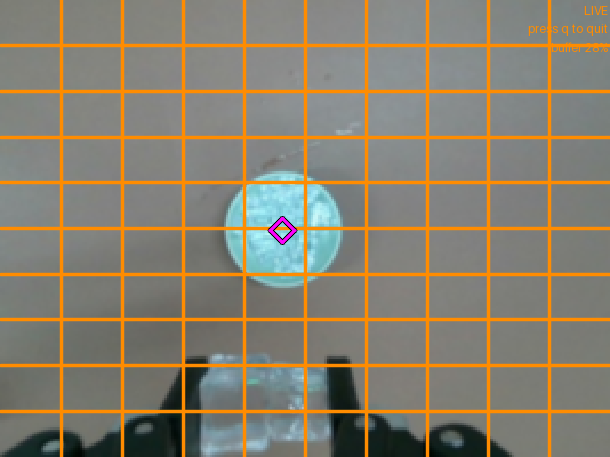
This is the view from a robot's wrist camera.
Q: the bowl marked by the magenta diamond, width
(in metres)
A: 0.136 m
